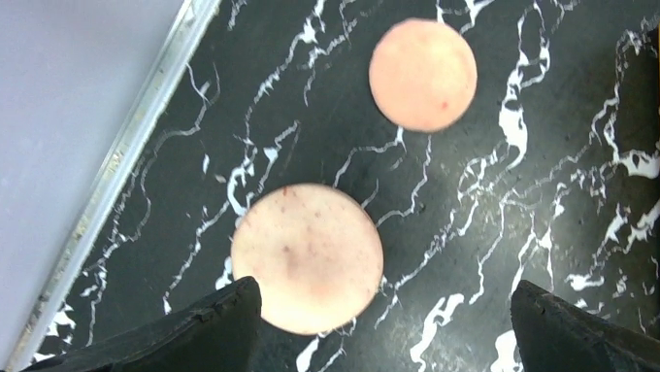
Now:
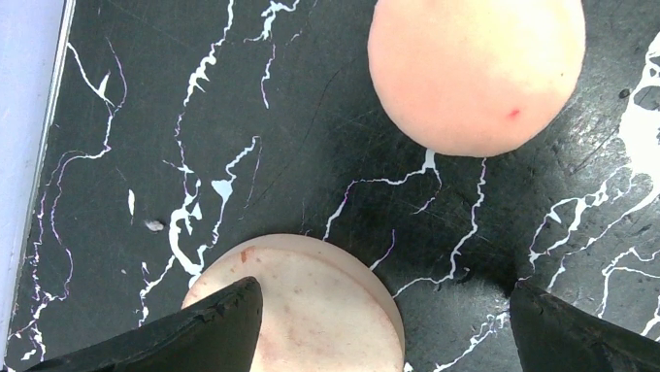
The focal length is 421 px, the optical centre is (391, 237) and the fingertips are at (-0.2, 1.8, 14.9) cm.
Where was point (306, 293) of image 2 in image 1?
[323, 216]
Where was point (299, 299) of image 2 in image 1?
[318, 221]
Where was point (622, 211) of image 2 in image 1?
[505, 167]
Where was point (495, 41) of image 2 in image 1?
[434, 69]
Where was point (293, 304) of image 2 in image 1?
[313, 224]
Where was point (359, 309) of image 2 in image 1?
[357, 227]
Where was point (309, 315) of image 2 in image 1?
[323, 232]
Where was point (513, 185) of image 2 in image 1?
[446, 152]
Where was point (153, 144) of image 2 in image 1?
[230, 125]
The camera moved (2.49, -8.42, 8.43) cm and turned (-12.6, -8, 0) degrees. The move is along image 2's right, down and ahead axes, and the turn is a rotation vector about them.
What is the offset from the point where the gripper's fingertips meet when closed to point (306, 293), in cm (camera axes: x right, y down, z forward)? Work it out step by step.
Match in image 1: (323, 216)
Lens distortion: small
With the camera's turn undone = (323, 216) rotated by (12.6, 8, 0) degrees = (381, 121)
Parallax in y = 121 - 293 = -172 px
Pixels from centre = 121 - 237 = -116 px
Depth = (focal length × move down - pixels from centre × move ahead) / parallax = (421 × (-8.42) - (-116) × 8.43) / (-172) = (-3544.82 - (-977.88)) / (-172) = -2566.94 / (-172) = 14.9 cm
Right of the camera = (x - centre x) × depth / focal length = (306 - 391) × 14.9 / 421 = -3.0 cm
Down from the camera = (y - centre y) × depth / focal length = (293 - 237) × 14.9 / 421 = 2.0 cm
From the fingertips = (right, down, depth) - fingertips = (-3.0, 2.0, 14.9) - (-0.2, 1.8, 14.9) = (-2.8, 0.2, 0.0) cm
Between the fingers? maybe
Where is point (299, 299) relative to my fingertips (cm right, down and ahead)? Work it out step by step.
Match in image 1: (318, 221)
Lens distortion: small
With the camera's turn undone = (318, 221) rotated by (12.6, 8, 0) degrees = (376, 127)
Parallax in y = 127 - 299 = -172 px
Pixels from centre = 127 - 237 = -110 px
Depth = (focal length × move down - pixels from centre × move ahead) / parallax = (421 × (-8.42) - (-110) × 8.43) / (-172) = (-3544.82 - (-927.3)) / (-172) = -2617.52 / (-172) = 15.2 cm
Right of the camera = (x - centre x) × depth / focal length = (299 - 391) × 15.2 / 421 = -3.3 cm
Down from the camera = (y - centre y) × depth / focal length = (299 - 237) × 15.2 / 421 = 2.2 cm
From the fingertips = (right, down, depth) - fingertips = (-3.3, 2.2, 15.2) - (-0.2, 1.8, 14.9) = (-3.1, 0.4, 0.3) cm
Between the fingers? maybe
